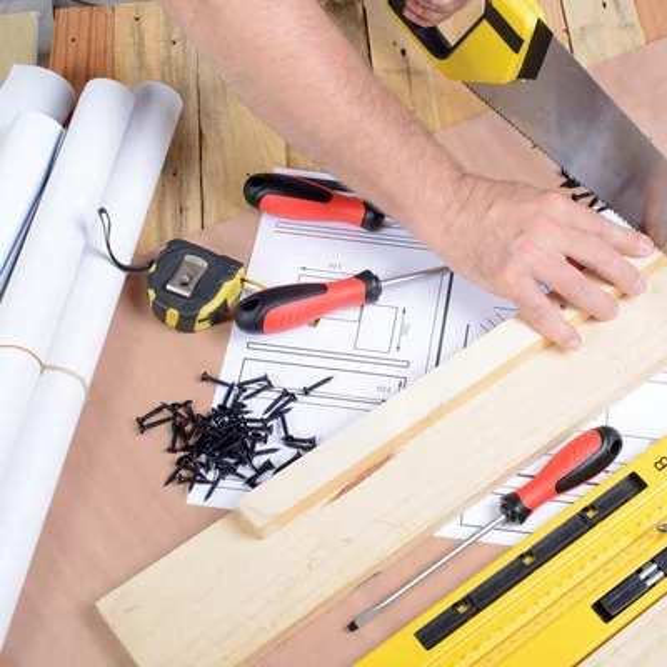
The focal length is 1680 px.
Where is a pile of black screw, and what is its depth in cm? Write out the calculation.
Position in the image: (229, 436)
Edges: (140, 432), (330, 379)
Size in pixels = √((330 − 140)² + (432 − 379)²) = 197 px
True size ≈ 13.2 cm
Distance from the camera = focal length × true size ÷ size in pixels = 1680 × 13.2 ÷ 197 = 112.6 cm
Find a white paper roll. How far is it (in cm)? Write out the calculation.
Position in the image: (124, 230)
Edges: (0, 494), (164, 87)
Size in pixels = √((164 − 0)² + (494 − 87)²) = 439 px
True size ≈ 30.9 cm
Distance from the camera = focal length × true size ÷ size in pixels = 1680 × 30.9 ÷ 439 = 118.3 cm
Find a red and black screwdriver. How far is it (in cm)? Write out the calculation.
Position in the image: (531, 497)
Edges: (347, 627), (617, 434)
Size in pixels = √((617 − 347)² + (627 − 434)²) = 332 px
True size ≈ 21.7 cm
Distance from the camera = focal length × true size ÷ size in pixels = 1680 × 21.7 ÷ 332 = 109.8 cm
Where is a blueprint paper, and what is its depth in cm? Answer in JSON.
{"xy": [461, 315], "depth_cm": 118.4}
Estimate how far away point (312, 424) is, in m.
1.135
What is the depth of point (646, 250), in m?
1.167
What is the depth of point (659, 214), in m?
1.151
